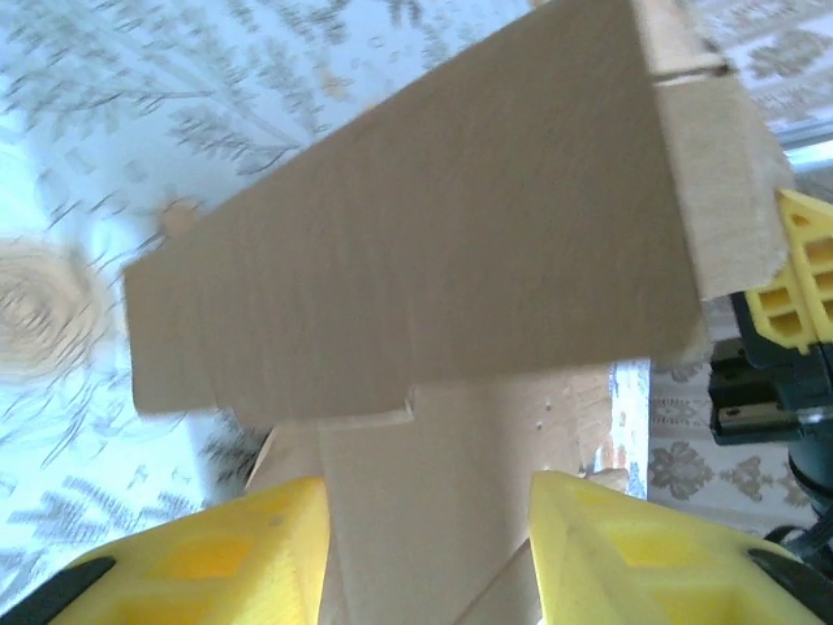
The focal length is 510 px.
[request] How much more must the gripper move forward for its fingers to be level with the cardboard strip at (x=430, y=456), in cm? Number only.
[reply] 14.4
